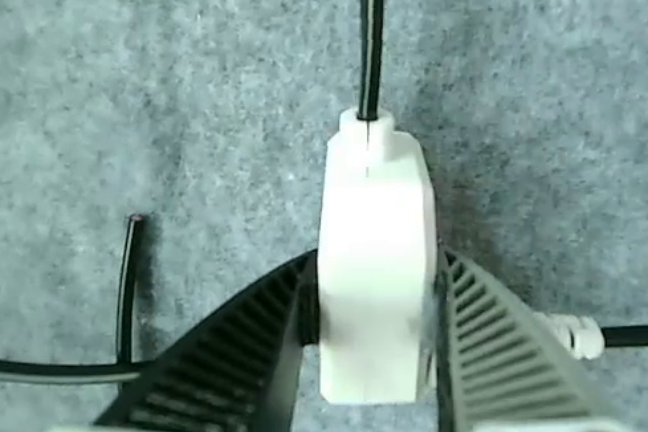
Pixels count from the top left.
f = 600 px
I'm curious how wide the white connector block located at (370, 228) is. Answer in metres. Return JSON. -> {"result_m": 0.02}
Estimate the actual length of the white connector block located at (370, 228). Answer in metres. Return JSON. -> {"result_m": 0.06}
